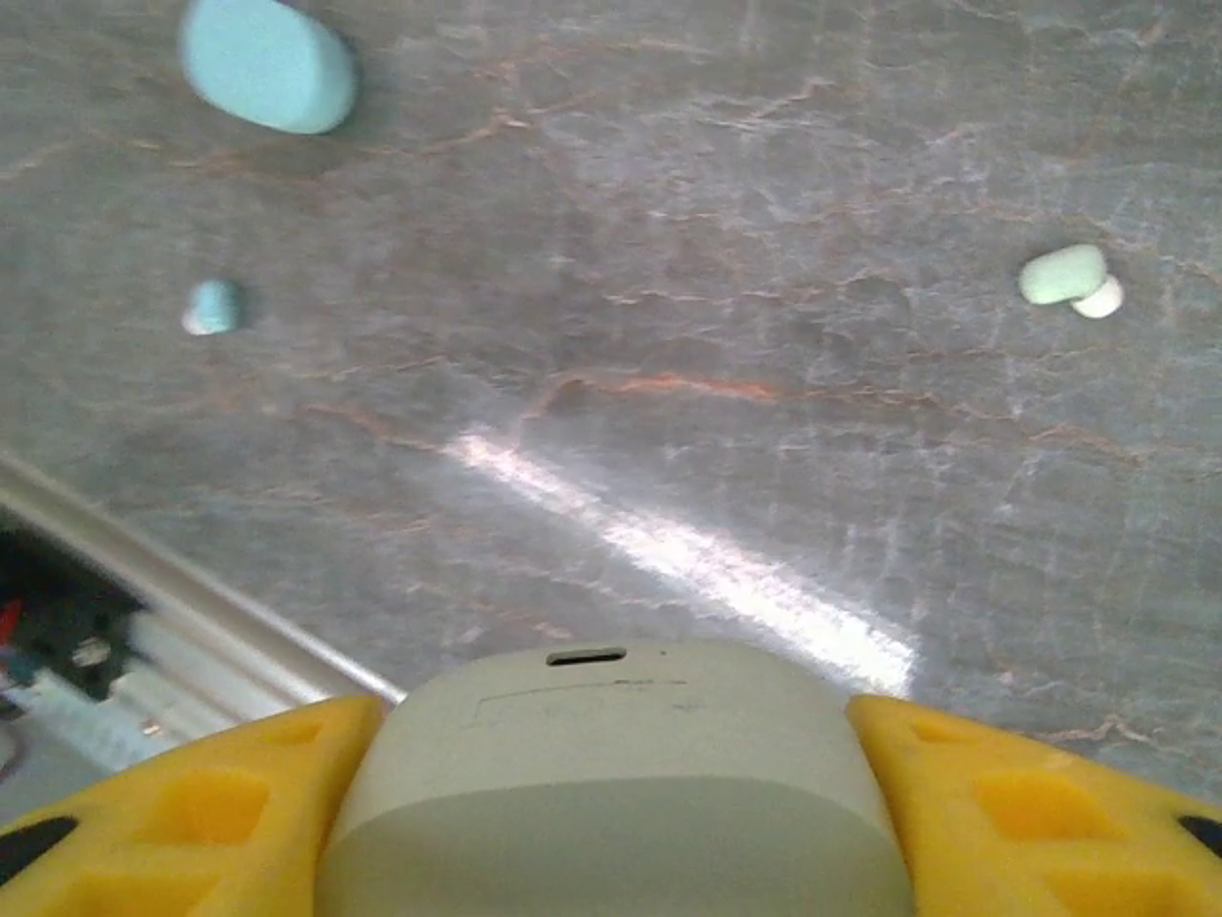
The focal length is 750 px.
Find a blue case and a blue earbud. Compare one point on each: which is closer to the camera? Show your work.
Blue case: at (270, 60), depth ≈ 25.5 cm
Blue earbud: at (210, 304), depth ≈ 30.3 cm
Comparison: 25.5 < 30.3
Closer: blue case
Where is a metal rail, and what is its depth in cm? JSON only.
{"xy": [172, 574], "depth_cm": 36.4}
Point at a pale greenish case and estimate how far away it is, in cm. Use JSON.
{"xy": [611, 738], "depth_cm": 7.3}
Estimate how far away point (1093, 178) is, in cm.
21.0
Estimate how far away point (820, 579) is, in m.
0.261
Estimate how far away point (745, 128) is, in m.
0.236
